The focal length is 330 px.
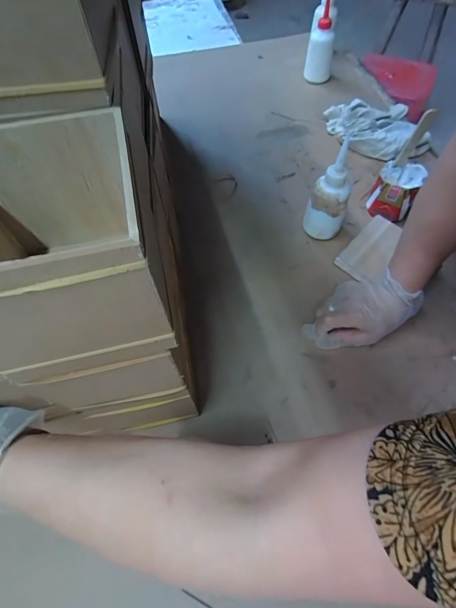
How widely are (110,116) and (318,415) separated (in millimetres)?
374

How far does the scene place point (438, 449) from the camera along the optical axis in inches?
5.50

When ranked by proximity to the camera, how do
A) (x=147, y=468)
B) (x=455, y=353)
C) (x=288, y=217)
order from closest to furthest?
(x=147, y=468) → (x=455, y=353) → (x=288, y=217)

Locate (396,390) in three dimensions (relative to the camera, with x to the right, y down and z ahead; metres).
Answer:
(0.220, 0.112, 0.426)

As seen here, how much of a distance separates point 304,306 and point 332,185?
182 mm

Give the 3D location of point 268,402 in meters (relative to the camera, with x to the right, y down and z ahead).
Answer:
(0.052, 0.128, 0.423)

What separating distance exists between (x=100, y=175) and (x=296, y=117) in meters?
0.654

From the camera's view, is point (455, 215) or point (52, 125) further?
point (455, 215)

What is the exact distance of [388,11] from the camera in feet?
5.078

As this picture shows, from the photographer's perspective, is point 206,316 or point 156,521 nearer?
point 156,521

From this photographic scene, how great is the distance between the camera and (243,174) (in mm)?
655

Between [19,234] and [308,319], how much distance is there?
37.9 centimetres

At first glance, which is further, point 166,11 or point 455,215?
point 166,11

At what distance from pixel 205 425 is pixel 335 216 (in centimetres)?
36.3

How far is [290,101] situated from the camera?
783 mm

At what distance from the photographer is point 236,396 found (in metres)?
0.431

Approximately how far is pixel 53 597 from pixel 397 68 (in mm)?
1668

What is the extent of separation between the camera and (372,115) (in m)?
0.657

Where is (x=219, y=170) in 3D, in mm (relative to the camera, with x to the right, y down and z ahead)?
(-17, -271, 663)

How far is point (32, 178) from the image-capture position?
0.705 feet

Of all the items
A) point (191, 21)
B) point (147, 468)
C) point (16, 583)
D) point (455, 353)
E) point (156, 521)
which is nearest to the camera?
point (156, 521)

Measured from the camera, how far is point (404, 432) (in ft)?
0.510

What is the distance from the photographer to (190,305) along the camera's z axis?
50.9cm
